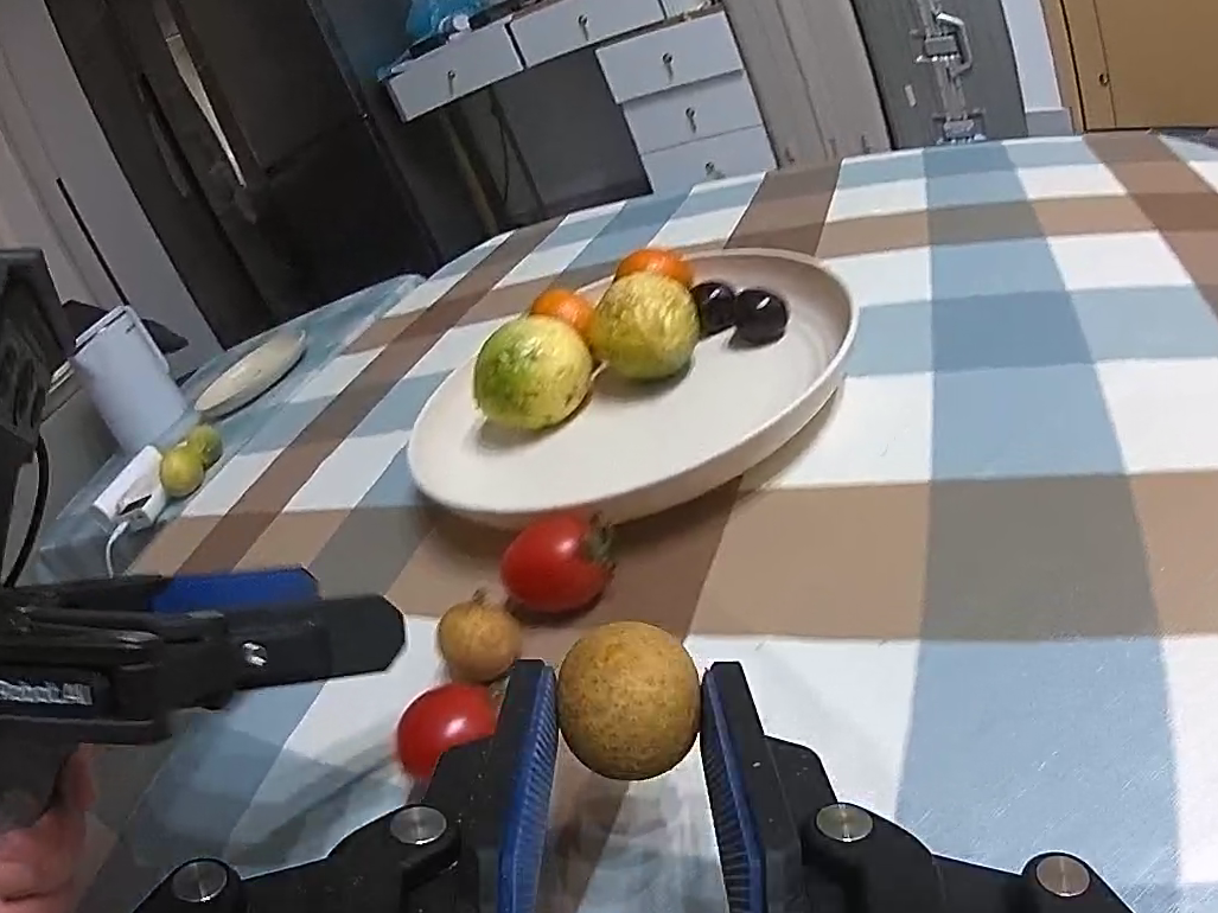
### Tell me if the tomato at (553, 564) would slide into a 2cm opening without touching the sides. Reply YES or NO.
NO

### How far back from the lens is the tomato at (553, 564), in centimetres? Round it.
That's 21cm.

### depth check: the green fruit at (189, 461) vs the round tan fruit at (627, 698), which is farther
The green fruit is the more distant one.

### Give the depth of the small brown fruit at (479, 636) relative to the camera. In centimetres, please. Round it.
20cm from the camera.

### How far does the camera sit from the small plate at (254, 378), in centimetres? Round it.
It's roughly 93cm from the lens.

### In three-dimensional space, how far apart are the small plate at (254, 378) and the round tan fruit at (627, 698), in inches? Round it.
Around 39in, point to point.

